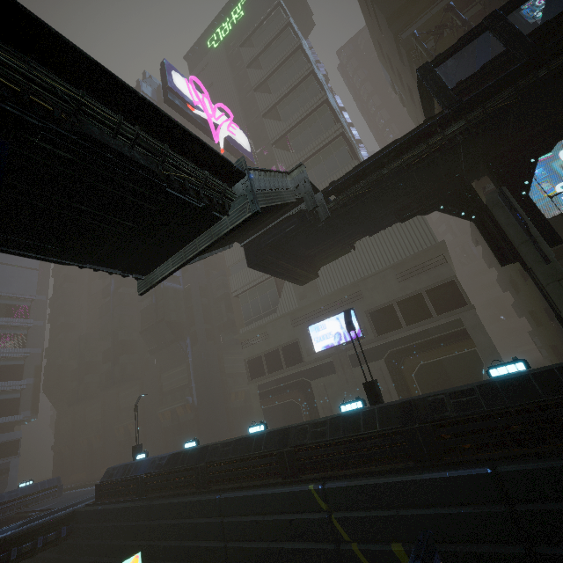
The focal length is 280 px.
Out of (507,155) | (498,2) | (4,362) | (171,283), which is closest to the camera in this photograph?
(507,155)

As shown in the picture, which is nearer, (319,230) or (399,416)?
(399,416)

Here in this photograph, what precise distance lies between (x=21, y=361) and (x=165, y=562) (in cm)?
5768

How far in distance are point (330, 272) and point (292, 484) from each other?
813 inches

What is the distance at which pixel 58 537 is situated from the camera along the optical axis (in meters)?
20.0

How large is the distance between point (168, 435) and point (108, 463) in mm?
16857

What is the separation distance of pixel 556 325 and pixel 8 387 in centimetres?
7556

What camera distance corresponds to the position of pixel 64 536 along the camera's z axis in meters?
20.0

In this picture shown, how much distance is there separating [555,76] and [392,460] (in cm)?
1525

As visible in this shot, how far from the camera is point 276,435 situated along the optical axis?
13844 mm

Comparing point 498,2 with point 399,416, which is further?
point 498,2

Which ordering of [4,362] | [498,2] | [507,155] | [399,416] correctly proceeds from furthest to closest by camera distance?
[4,362] > [498,2] > [507,155] > [399,416]

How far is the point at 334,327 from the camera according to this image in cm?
2803

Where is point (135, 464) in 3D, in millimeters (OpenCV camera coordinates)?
(-10198, 12786, 19719)

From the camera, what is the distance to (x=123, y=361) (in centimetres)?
4459

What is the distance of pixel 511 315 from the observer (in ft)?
166

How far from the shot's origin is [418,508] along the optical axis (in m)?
9.34

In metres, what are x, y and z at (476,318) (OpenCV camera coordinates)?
(15.04, 2.89, 21.73)

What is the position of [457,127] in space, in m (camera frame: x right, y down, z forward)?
(7.28, -6.38, 11.62)

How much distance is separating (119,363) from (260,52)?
2106 inches

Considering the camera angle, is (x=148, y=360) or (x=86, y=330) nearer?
(x=148, y=360)

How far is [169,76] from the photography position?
30297mm

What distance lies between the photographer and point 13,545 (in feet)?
59.9
